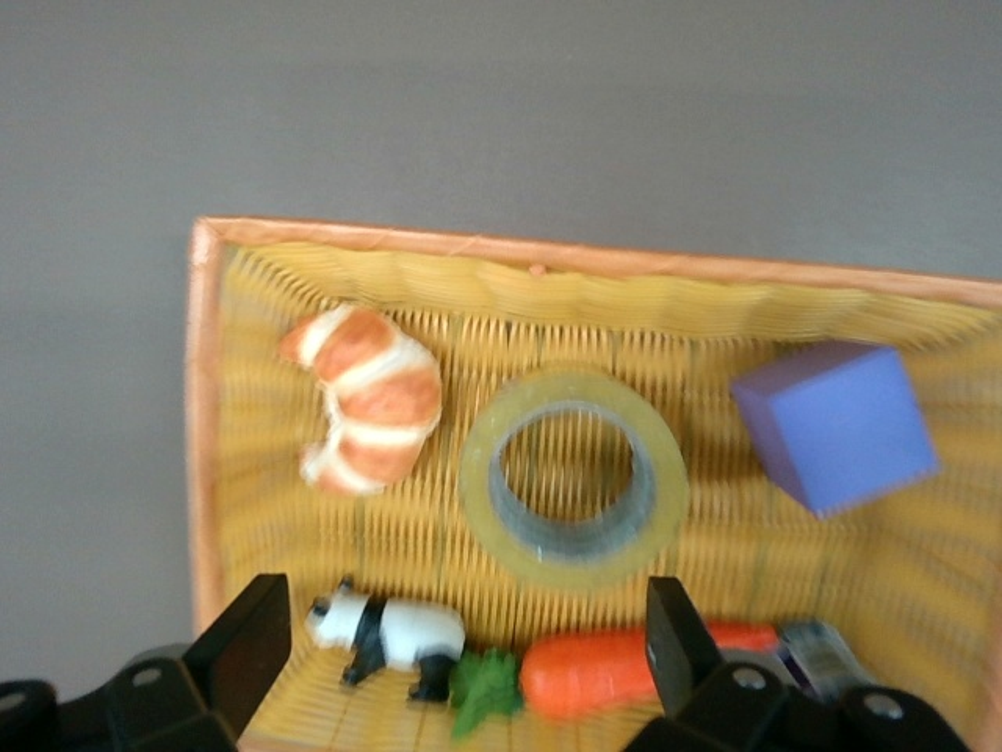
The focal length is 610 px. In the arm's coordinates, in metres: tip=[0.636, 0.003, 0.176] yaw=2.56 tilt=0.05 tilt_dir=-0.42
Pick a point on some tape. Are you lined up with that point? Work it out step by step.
Tape: at (592, 552)
Spot straight below the gripper: (503, 465)
Offset right in the picture ~ 0.047 m
Offset up in the picture ~ -0.040 m
Picture right, in the arm's axes = (cos(yaw), sin(yaw)) = (cos(2.56), sin(2.56)) = (-0.836, 0.549)
Picture up, in the arm's axes = (-sin(yaw), cos(yaw)) = (-0.549, -0.836)
Move = offset right * picture right + offset up * picture up = 0.047 * (-0.836, 0.549) + (-0.040) * (-0.549, -0.836) = (-0.017, 0.059) m
Goal = tip + move = (0.636, 0.003) + (-0.017, 0.059) = (0.619, 0.062) m
Distance to move = sqrt((-0.017)**2 + 0.059**2) = 0.061 m
Lined up (within 0.02 m)? 0.061 >= 0.02, so no
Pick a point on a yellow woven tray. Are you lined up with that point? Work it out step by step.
Yellow woven tray: at (899, 571)
Spot straight below the gripper: (503, 465)
Offset right in the picture ~ 0.214 m
Offset up in the picture ~ -0.059 m
Picture right, in the arm's axes = (cos(yaw), sin(yaw)) = (cos(2.56), sin(2.56)) = (-0.836, 0.549)
Picture up, in the arm's axes = (-sin(yaw), cos(yaw)) = (-0.549, -0.836)
Move = offset right * picture right + offset up * picture up = 0.214 * (-0.836, 0.549) + (-0.059) * (-0.549, -0.836) = (-0.147, 0.167) m
Goal = tip + move = (0.636, 0.003) + (-0.147, 0.167) = (0.489, 0.170) m
Distance to move = sqrt((-0.147)**2 + 0.167**2) = 0.222 m
Lined up (within 0.02 m)? 0.222 >= 0.02, so no
